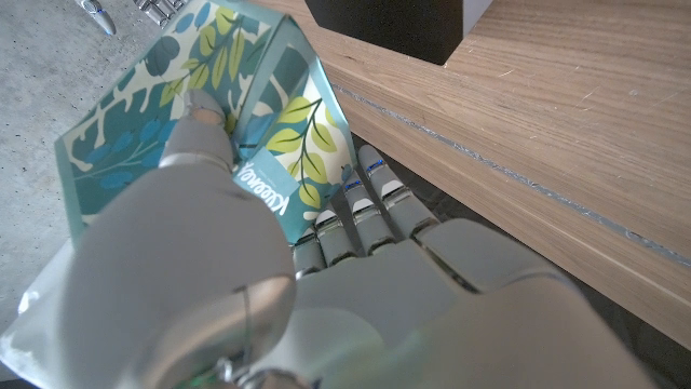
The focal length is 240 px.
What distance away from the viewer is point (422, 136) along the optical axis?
1.600 ft

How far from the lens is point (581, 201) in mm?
316

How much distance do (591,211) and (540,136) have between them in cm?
13.2

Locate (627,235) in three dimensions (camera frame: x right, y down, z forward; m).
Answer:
(0.363, 0.040, 0.305)

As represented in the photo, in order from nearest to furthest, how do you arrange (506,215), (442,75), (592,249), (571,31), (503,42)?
(571,31), (503,42), (442,75), (592,249), (506,215)

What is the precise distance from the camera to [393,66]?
37.0 centimetres

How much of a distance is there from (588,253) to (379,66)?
17.61 inches

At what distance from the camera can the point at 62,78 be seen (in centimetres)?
84.8

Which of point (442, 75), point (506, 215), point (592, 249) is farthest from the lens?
point (506, 215)

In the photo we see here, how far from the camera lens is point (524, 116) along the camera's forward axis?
271mm

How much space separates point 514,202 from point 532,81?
26.9cm

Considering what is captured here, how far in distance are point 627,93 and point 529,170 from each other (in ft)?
0.534

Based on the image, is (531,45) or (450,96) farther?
(450,96)

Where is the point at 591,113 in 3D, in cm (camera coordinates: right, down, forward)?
(22.6, -7.1, 21.8)

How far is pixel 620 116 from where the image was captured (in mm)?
203

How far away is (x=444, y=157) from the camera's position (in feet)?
1.613

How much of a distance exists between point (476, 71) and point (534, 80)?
0.058 metres

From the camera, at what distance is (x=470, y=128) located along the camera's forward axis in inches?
14.05

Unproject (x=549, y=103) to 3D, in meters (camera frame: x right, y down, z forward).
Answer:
(0.206, -0.088, 0.239)

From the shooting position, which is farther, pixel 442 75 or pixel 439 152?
pixel 439 152

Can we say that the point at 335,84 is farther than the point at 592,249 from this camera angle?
Yes

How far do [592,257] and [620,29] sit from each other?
1.276ft

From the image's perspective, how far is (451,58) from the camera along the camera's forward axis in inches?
10.97
